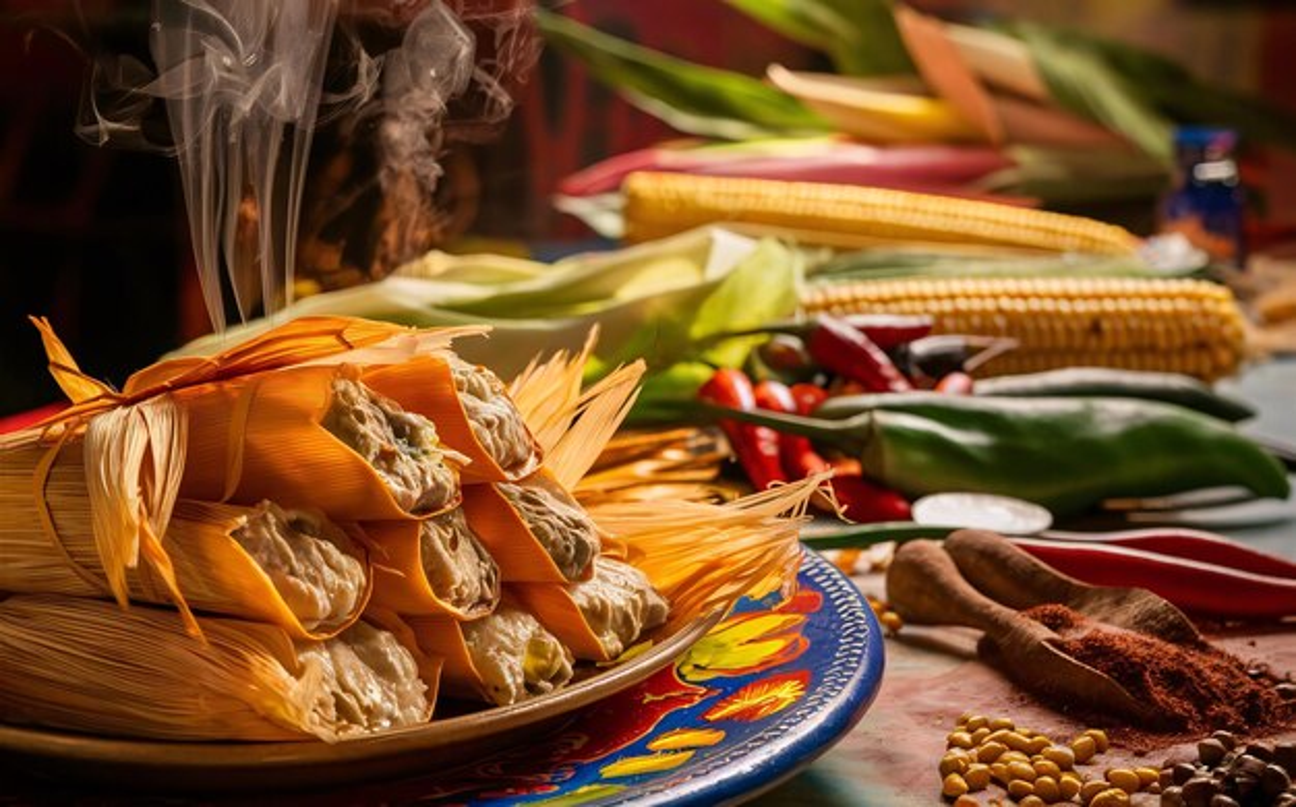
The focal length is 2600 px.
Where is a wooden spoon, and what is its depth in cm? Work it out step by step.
Location: (1005, 630)
Opposite edges: (891, 561), (1154, 725)
Apparent size = sqrt((1154 - 891)^2 + (725 - 561)^2) = 310 px
Actual size: about 6.3 cm
Depth = focal length * actual size / apparent size = 2600 * 6.3 / 310 = 52.8 cm
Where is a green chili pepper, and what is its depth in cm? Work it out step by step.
Location: (1040, 447)
Opposite edges: (725, 414), (1280, 464)
Apparent size = sqrt((1280 - 725)^2 + (464 - 414)^2) = 557 px
Actual size: about 14.4 cm
Depth = focal length * actual size / apparent size = 2600 * 14.4 / 557 = 67.2 cm
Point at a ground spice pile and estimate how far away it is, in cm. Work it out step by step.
Location: (1174, 675)
Opposite edges: (1025, 613), (1294, 721)
Apparent size = sqrt((1294 - 1025)^2 + (721 - 613)^2) = 290 px
Actual size: about 5.6 cm
Depth = focal length * actual size / apparent size = 2600 * 5.6 / 290 = 50.2 cm
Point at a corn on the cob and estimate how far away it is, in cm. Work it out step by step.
Location: (856, 214)
Opposite edges: (628, 197), (1137, 238)
Apparent size = sqrt((1137 - 628)^2 + (238 - 197)^2) = 511 px
Actual size: about 19.4 cm
Depth = focal length * actual size / apparent size = 2600 * 19.4 / 511 = 98.7 cm
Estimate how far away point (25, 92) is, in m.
1.177
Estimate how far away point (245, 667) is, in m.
0.404
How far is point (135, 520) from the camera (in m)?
0.405
